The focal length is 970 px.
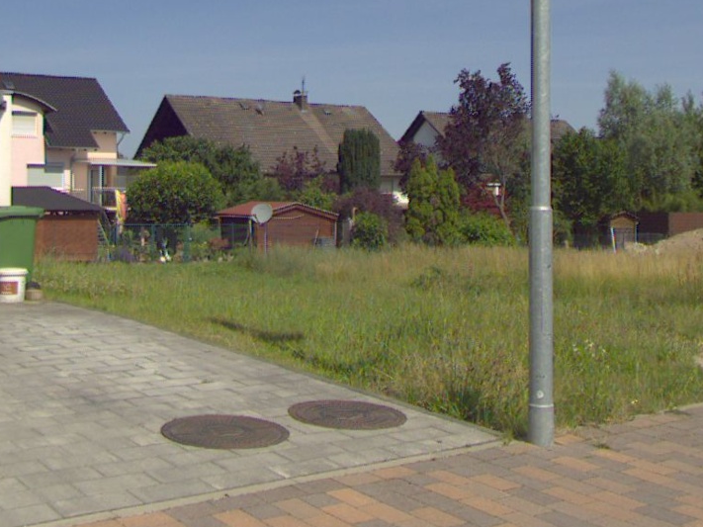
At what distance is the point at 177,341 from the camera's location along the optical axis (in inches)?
320

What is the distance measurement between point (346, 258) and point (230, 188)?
2089 cm

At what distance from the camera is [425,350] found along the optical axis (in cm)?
767

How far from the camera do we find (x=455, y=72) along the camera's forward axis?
49781 millimetres

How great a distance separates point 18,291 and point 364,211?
3122 centimetres

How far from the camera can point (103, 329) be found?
8427 mm

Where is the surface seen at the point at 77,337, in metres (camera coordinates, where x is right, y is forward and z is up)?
(-2.30, 8.03, -0.60)

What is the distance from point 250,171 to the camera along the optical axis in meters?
56.5

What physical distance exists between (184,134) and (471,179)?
699 inches

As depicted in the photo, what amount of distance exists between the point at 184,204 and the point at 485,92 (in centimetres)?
1633

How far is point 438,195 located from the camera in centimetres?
4482

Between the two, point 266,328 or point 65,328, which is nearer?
point 65,328

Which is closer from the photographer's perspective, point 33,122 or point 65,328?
point 65,328

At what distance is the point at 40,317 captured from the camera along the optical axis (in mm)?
8892

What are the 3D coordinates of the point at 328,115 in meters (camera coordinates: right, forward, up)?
(-1.78, 70.23, 10.28)

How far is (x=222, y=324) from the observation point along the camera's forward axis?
366 inches

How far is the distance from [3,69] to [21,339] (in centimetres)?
5459

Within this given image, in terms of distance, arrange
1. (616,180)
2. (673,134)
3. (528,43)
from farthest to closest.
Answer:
(673,134) → (616,180) → (528,43)

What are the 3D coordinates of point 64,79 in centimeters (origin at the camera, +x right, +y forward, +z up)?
(-1815, 5916, 1109)

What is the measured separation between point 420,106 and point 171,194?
42.0 m

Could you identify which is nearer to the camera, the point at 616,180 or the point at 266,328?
the point at 266,328

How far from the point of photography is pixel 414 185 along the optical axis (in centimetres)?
4459

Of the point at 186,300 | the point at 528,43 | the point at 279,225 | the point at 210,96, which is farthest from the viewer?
the point at 210,96
